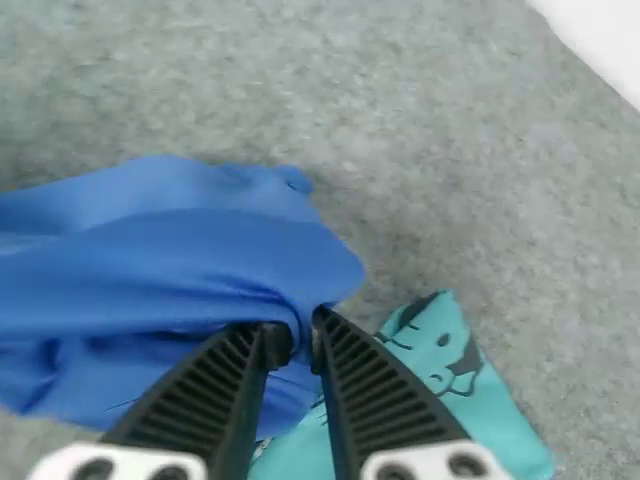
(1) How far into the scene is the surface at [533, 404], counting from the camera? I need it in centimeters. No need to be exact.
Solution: About 32 cm.
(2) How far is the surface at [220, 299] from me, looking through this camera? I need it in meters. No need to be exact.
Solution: It's 0.13 m away.
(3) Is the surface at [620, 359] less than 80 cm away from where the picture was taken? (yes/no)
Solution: Yes.
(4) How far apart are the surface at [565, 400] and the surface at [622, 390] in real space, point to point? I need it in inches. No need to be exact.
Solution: ~2 in
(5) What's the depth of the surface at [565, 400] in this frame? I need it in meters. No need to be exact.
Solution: 0.33 m.
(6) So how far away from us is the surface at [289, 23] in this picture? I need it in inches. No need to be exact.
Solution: Close to 11 in.
